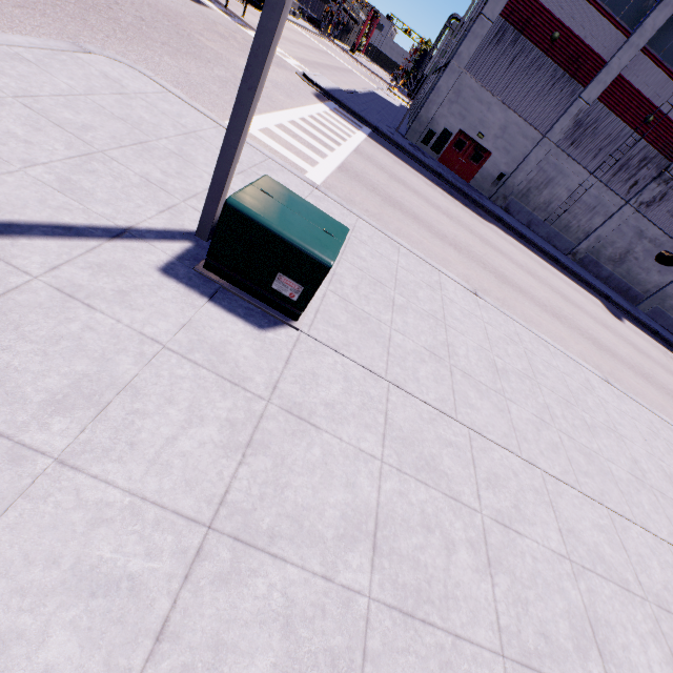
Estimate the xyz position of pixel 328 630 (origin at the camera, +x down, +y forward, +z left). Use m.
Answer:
(2.12, 2.43, 0.06)

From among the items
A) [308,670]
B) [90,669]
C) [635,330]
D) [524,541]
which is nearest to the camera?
[90,669]

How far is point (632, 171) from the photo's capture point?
916 inches

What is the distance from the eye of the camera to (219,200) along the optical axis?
4250 millimetres

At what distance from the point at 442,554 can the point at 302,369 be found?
2375 millimetres

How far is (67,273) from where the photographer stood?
3.23 metres

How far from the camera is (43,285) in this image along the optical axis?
303cm

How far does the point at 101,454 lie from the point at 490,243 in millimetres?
17217

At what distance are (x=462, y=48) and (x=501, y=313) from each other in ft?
70.1

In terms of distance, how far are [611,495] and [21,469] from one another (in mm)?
7773

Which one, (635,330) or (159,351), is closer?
(159,351)

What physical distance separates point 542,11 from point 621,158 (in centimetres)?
1064

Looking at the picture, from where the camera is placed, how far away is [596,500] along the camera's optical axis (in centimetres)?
538

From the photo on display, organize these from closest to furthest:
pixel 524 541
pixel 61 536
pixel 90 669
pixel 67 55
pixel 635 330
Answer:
pixel 90 669
pixel 61 536
pixel 524 541
pixel 67 55
pixel 635 330

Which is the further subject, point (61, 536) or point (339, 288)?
point (339, 288)

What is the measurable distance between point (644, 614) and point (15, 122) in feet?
33.0

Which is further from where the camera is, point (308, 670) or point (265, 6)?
point (265, 6)

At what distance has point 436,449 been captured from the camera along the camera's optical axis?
4.27m

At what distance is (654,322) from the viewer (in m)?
28.0

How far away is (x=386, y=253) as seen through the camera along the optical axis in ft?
25.3

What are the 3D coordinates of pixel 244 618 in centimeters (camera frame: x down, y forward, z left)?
(187, 223, 61)

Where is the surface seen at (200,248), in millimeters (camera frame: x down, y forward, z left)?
(-1169, 4480, 1813)

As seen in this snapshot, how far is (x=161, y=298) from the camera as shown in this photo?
3613 mm
